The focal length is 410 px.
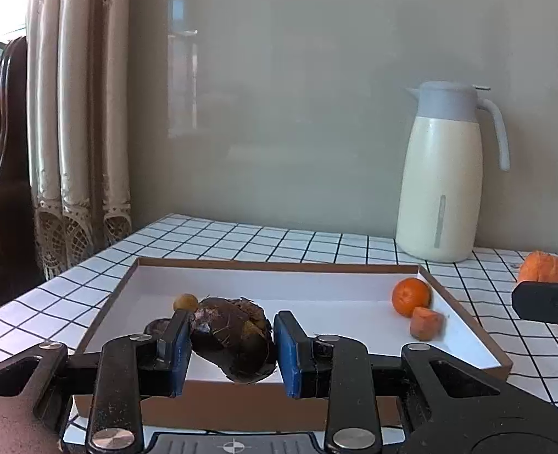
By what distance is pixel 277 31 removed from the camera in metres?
0.695

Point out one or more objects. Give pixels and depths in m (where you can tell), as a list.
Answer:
- small tan fruit (185,302)
- shallow box (476,331): 0.337 m
- dark brown fruit (232,339): 0.134 m
- cream jug (444,177): 0.578 m
- mandarin (411,297): 0.427 m
- checked counter (290,241): 0.690 m

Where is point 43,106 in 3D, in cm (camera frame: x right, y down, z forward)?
(-43.6, -22.7, 65.7)

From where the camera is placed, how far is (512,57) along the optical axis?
1.997 feet

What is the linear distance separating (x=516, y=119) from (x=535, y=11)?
0.705 ft

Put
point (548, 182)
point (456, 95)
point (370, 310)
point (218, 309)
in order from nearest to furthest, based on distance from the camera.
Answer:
point (218, 309) < point (370, 310) < point (456, 95) < point (548, 182)

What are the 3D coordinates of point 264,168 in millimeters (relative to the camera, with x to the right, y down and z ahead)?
(-26, -109, 765)

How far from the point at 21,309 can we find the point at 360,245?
0.511 m

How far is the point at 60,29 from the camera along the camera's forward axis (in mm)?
624

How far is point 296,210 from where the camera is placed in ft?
2.525

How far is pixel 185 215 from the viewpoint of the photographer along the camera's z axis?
0.810 m

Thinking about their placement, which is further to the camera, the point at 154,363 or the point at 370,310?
the point at 370,310

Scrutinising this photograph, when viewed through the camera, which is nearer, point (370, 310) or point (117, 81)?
point (370, 310)

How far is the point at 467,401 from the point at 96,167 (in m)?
0.790

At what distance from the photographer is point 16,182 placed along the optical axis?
0.727 m

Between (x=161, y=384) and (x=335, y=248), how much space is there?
572 mm

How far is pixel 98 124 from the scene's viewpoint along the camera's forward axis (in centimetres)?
72.2

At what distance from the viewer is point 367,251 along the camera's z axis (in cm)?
65.2
